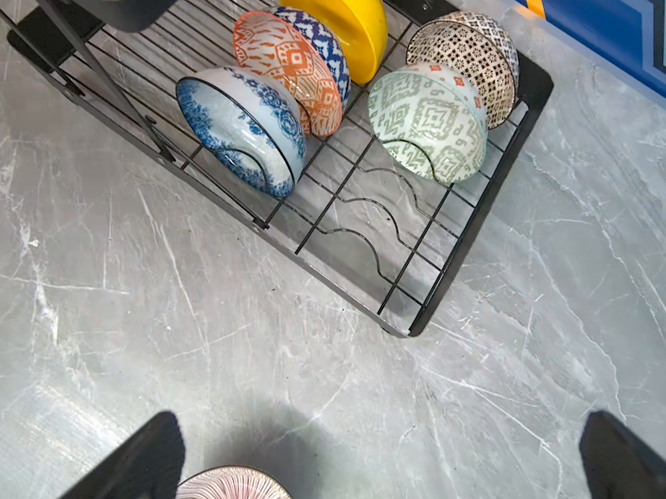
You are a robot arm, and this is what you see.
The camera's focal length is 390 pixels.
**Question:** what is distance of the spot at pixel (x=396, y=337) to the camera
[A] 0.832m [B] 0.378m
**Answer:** B

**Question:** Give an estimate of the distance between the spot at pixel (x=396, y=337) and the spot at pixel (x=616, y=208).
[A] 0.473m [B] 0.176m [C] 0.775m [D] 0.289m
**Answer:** D

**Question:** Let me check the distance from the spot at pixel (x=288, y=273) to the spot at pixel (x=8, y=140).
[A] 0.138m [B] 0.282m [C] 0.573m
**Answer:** B

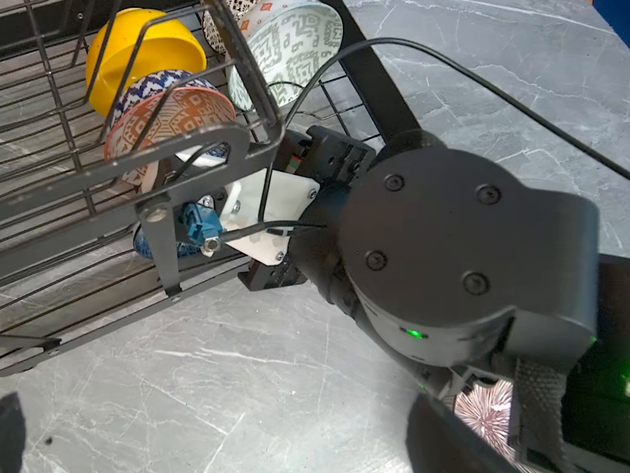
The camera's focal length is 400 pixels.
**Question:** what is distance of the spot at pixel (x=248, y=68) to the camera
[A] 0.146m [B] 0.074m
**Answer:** A

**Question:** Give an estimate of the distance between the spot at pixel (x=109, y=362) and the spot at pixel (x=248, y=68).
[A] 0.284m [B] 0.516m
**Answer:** A

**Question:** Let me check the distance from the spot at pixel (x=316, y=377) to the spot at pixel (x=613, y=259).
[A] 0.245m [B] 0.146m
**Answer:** A

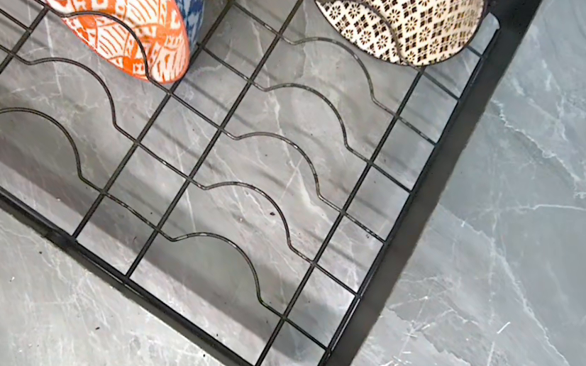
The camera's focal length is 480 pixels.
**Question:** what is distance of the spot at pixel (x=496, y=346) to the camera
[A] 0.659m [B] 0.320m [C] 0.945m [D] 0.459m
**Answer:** B

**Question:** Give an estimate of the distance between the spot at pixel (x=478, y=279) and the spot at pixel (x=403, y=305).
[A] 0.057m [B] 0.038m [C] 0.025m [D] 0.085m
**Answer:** A

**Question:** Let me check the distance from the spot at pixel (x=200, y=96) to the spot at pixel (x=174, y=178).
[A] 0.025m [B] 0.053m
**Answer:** B

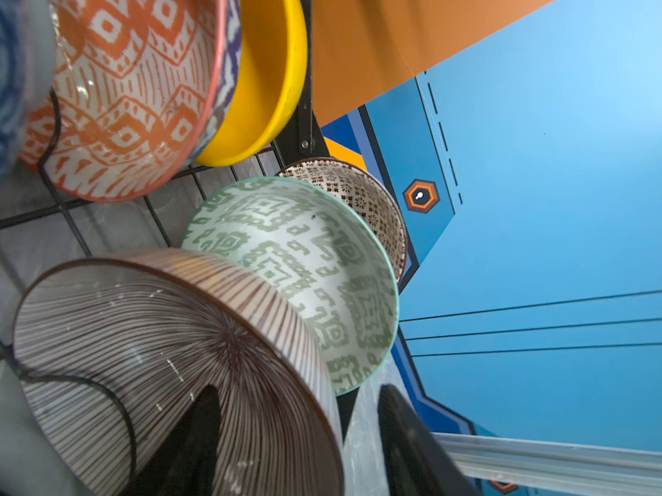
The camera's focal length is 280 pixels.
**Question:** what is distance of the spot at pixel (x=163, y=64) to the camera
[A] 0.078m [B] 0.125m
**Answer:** B

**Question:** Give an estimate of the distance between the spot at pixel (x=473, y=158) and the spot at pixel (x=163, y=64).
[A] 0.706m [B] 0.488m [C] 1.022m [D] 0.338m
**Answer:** D

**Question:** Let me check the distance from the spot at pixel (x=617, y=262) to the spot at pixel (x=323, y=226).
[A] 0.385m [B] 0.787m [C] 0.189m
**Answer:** A

